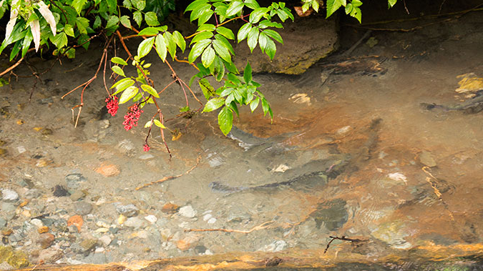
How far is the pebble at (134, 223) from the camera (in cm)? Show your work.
Endpoints: (124, 223), (144, 222)
Real span ≈ 7.7 cm
Apparent span = √((144 - 124)² + (223 - 222)²) = 20 px
Focal length ≈ 1860 px
Distance from the camera = focal length × real span / apparent span = 1860 × 7.7 / 20 = 716.1 cm
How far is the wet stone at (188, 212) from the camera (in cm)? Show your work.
Endpoints: (177, 212), (196, 212)
Real span ≈ 7.2 cm
Apparent span = 196 - 177 = 19 px
Distance from the camera = focal length × real span / apparent span = 1860 × 7.2 / 19 = 704.8 cm
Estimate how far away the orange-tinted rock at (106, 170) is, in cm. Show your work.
Endpoints: (95, 170), (120, 170)
Real span ≈ 9.6 cm
Apparent span = 120 - 95 = 25 px
Distance from the camera = focal length × real span / apparent span = 1860 × 9.6 / 25 = 714.2 cm
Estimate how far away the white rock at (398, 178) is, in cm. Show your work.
Endpoints: (388, 174), (407, 180)
Real span ≈ 7.8 cm
Apparent span = √((407 - 388)² + (180 - 174)²) = 20 px
Distance from the camera = focal length × real span / apparent span = 1860 × 7.8 / 20 = 725.4 cm
